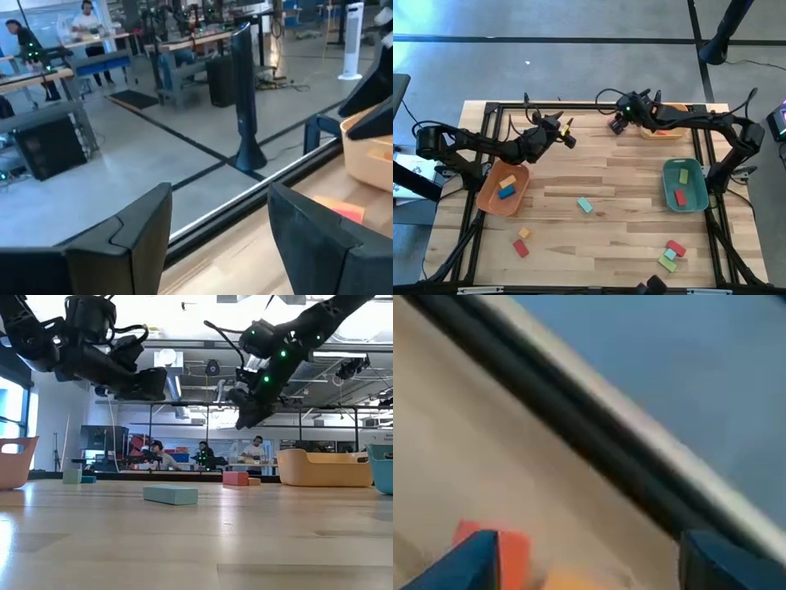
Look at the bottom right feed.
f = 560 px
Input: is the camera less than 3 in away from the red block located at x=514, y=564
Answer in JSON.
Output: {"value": false}
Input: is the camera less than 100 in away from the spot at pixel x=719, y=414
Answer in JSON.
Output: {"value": true}
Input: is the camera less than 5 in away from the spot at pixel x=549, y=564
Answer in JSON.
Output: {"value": false}
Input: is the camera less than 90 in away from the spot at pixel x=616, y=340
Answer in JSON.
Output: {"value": true}
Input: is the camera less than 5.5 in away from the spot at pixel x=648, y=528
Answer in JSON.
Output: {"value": false}
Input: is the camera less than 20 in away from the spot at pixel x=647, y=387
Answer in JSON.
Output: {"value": false}
